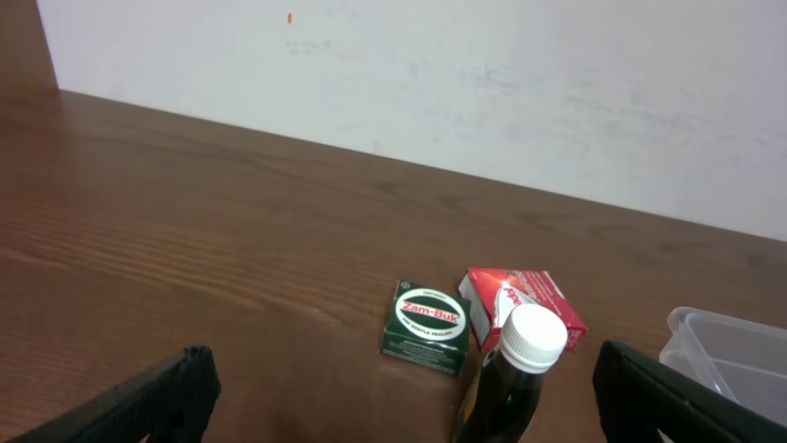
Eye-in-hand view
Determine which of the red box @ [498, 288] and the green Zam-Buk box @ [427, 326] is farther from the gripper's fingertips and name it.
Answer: The red box
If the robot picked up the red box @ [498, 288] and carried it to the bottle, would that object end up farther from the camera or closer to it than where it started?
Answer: Closer
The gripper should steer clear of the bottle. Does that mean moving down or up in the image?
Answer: Up
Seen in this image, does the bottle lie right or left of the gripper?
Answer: Right
